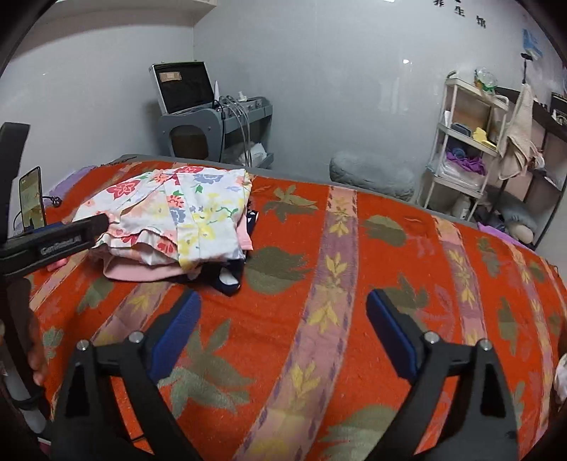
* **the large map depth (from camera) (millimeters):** Large map not visible
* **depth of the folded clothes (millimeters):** 268
